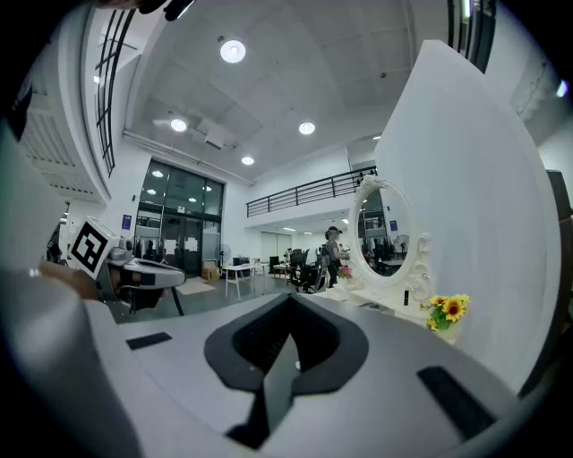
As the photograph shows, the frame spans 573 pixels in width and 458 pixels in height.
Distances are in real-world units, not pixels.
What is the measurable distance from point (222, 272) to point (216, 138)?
5.056 meters

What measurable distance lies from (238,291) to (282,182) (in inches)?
183.12

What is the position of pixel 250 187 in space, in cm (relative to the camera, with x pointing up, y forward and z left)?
(215.2, 696.8, 210.6)

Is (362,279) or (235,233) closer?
(362,279)

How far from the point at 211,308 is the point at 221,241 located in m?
3.577

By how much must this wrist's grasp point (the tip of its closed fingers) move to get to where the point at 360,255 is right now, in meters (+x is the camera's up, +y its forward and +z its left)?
(-0.156, 0.835, -0.536)

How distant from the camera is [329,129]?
417.7 centimetres

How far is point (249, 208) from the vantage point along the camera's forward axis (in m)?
6.675

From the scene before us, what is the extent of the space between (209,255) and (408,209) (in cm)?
616.3

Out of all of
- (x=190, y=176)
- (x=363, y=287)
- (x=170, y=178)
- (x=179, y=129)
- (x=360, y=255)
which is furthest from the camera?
(x=190, y=176)

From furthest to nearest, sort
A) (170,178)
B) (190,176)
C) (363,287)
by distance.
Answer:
1. (190,176)
2. (170,178)
3. (363,287)

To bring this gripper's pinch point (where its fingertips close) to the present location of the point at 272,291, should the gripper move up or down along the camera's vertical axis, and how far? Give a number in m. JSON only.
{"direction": "down", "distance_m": 1.814}

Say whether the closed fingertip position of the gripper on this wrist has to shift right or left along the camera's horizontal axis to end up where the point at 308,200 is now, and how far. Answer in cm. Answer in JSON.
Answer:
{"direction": "right", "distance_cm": 71.0}

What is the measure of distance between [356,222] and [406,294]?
2.038ft

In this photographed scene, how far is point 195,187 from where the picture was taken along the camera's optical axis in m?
5.019

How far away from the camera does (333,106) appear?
11.382ft

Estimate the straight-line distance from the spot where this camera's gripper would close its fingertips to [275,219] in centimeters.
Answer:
559.2

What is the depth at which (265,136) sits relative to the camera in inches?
179.85

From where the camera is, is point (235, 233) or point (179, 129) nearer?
point (179, 129)

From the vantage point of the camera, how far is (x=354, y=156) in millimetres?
4909

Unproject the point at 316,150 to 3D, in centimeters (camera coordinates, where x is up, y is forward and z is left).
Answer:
(307.2, 496.2, -107.1)

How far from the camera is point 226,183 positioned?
6005 mm

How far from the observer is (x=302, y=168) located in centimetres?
543.4

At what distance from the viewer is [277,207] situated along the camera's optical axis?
5679 mm

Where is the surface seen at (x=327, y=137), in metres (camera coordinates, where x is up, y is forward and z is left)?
(3.376, 4.447, -1.403)

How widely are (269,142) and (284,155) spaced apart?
0.847m

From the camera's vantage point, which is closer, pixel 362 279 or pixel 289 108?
pixel 362 279
